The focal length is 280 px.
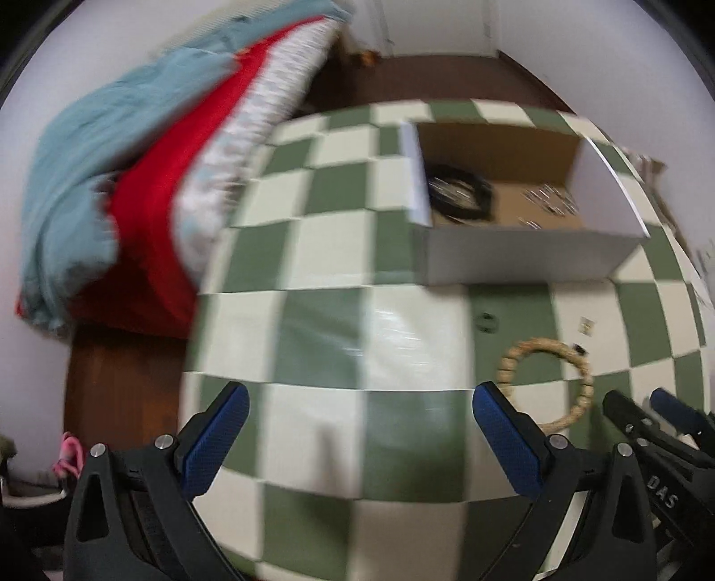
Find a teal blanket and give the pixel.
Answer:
(103,147)

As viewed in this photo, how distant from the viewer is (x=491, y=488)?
0.13 metres

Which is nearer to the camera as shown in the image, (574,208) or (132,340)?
(574,208)

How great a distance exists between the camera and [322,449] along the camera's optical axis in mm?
168

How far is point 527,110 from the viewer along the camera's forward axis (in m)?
0.27

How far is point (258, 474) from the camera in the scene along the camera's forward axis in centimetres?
16.6

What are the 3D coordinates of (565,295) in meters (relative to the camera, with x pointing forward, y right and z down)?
(0.172, 0.163, -0.006)

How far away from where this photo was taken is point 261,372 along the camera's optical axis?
7.83 inches

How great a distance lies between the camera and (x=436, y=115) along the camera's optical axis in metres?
0.29

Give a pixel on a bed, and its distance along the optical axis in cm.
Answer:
(250,133), 38.1 cm

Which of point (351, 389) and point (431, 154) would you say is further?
point (431, 154)

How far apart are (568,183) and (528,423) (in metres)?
0.26

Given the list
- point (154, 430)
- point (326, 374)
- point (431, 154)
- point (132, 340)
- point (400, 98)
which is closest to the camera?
point (326, 374)

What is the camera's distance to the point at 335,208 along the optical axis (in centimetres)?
25.0

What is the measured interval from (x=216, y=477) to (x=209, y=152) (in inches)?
16.67

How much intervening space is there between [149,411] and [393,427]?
94.4 cm

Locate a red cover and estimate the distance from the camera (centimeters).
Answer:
(179,178), 29.1 centimeters

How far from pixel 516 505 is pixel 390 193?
0.28 m

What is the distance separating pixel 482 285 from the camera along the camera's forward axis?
0.627ft

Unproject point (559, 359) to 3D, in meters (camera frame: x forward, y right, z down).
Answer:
(0.156, 0.144, 0.041)
